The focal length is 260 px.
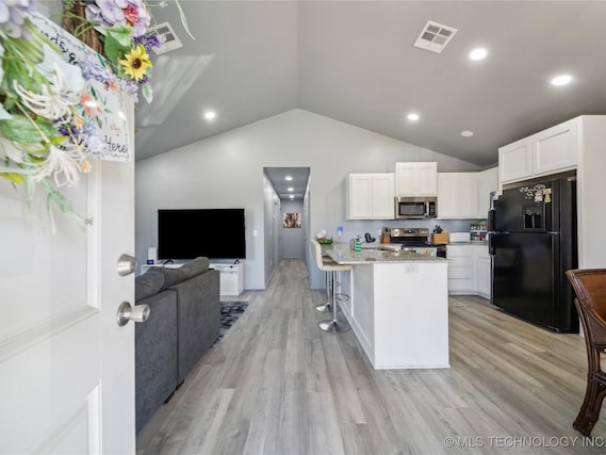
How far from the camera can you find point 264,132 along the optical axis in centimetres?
510

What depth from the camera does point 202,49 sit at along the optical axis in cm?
285

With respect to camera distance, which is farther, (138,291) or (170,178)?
(170,178)

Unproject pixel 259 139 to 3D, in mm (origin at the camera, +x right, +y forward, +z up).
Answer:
(-856, 5097, 1709)

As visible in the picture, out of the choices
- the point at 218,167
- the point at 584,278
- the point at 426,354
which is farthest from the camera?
the point at 218,167

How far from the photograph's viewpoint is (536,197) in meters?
3.11

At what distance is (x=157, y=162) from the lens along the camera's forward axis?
16.7 ft

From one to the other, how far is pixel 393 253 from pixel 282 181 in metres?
4.66

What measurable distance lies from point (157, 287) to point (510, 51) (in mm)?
3766

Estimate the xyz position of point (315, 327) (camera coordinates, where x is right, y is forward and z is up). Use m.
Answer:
(0.14, 3.15, -1.19)

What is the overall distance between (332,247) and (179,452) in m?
2.74

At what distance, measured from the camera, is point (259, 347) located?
261 centimetres

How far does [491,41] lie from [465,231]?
11.0ft

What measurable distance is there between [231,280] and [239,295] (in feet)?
0.97

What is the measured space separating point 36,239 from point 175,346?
1.68 m

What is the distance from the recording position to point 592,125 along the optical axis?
278cm

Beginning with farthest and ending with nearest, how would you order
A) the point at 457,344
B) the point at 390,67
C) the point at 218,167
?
1. the point at 218,167
2. the point at 390,67
3. the point at 457,344

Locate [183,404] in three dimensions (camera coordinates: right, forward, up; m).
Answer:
(-0.81, 1.78, -1.20)

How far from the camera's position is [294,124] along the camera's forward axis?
512cm

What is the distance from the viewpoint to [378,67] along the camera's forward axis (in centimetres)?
327

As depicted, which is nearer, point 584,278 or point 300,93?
point 584,278

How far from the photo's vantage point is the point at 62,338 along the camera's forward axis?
0.51 meters

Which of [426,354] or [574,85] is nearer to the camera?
[426,354]
